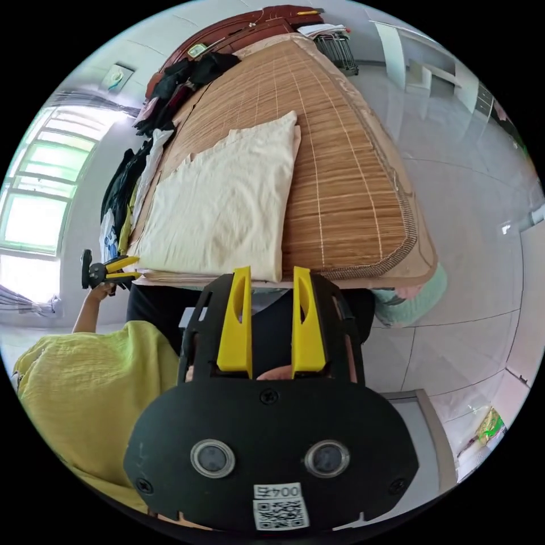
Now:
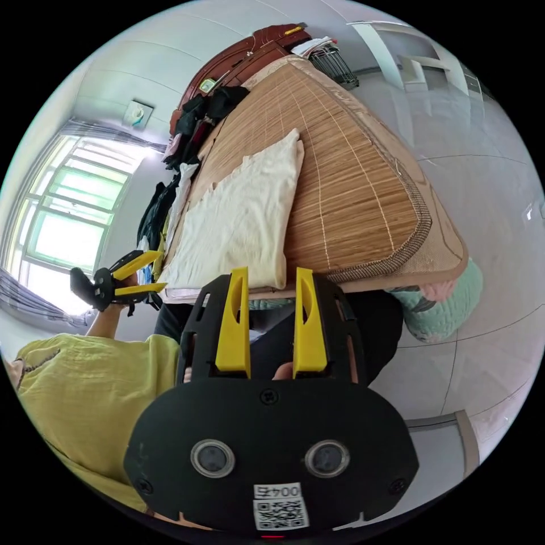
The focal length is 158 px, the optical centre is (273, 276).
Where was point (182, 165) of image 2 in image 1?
[155, 131]
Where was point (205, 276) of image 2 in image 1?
[187, 260]
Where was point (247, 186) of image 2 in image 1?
[233, 164]
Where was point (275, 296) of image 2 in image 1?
[266, 286]
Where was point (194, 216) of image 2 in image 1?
[167, 188]
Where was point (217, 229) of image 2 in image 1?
[196, 207]
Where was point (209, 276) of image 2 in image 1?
[192, 260]
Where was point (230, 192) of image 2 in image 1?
[211, 166]
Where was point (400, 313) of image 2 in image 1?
[373, 304]
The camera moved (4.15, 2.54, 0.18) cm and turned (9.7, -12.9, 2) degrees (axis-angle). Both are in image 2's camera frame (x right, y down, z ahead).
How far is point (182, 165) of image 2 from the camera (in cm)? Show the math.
In image 1: (155, 131)
Lens distortion: too large to triangulate
Depth by eye ≈ 82.7 cm
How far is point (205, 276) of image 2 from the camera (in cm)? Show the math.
In image 1: (187, 260)
Lens distortion: too large to triangulate
Depth by eye ≈ 32.8 cm
